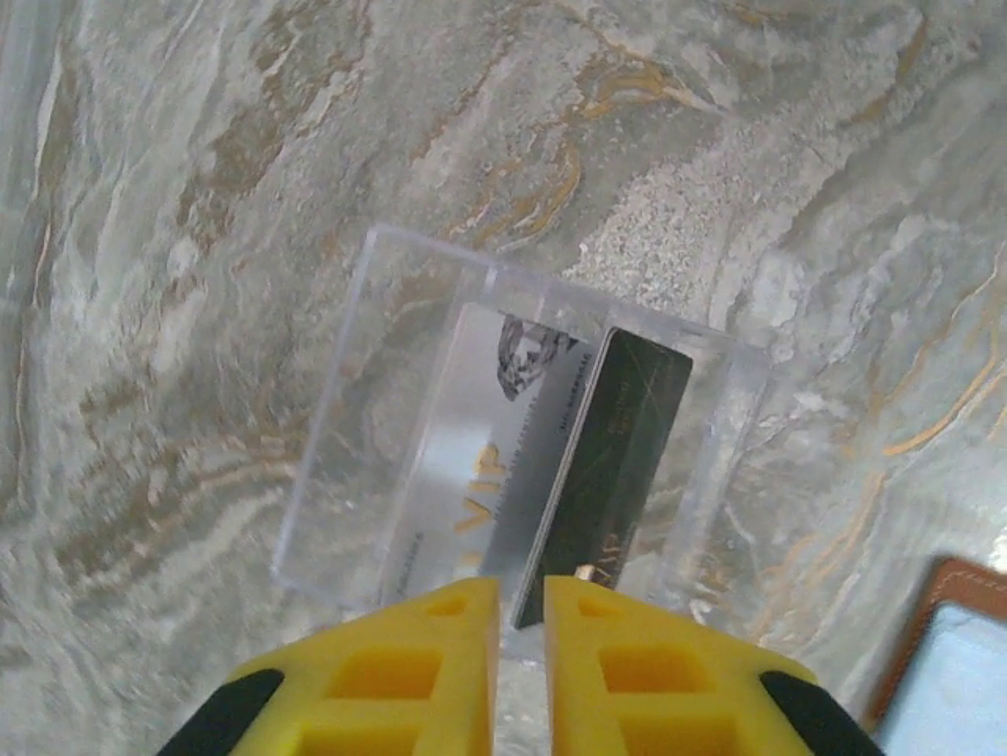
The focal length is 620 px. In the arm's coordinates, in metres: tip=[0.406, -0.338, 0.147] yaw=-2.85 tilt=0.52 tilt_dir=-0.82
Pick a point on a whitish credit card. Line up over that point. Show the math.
Whitish credit card: at (509, 392)
Where the gripper would land: (594, 507)
Gap right in the image ≈ -0.023 m
Gap up in the image ≈ 0.032 m
Image right, in the arm's axes = (cos(yaw), sin(yaw)) = (cos(-2.85), sin(-2.85)) = (-0.958, -0.287)
Image up, in the arm's axes = (-sin(yaw), cos(yaw)) = (0.287, -0.958)
Move = gap right × image right + gap up × image up = -0.023 × (-0.958, -0.287) + 0.032 × (0.287, -0.958) = (0.031, -0.024) m
Goal = tip + move = (0.406, -0.338) + (0.031, -0.024) = (0.437, -0.362) m
Distance to move = √(0.031² + (-0.024)²) = 0.039 m
Already lined up (within 0.02 m)? 0.039 ≥ 0.02, so no
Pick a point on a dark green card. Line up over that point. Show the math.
Dark green card: at (641, 377)
Where the gripper would land: (594, 507)
Gap right in the image ≈ 0.013 m
Gap up in the image ≈ 0.036 m
Image right, in the arm's axes = (cos(yaw), sin(yaw)) = (cos(-2.85), sin(-2.85)) = (-0.958, -0.287)
Image up, in the arm's axes = (-sin(yaw), cos(yaw)) = (0.287, -0.958)
Move = gap right × image right + gap up × image up = 0.013 × (-0.958, -0.287) + 0.036 × (0.287, -0.958) = (-0.002, -0.038) m
Goal = tip + move = (0.406, -0.338) + (-0.002, -0.038) = (0.404, -0.376) m
Distance to move = √((-0.002)² + (-0.038)²) = 0.038 m
Already lined up (within 0.02 m)? 0.038 ≥ 0.02, so no
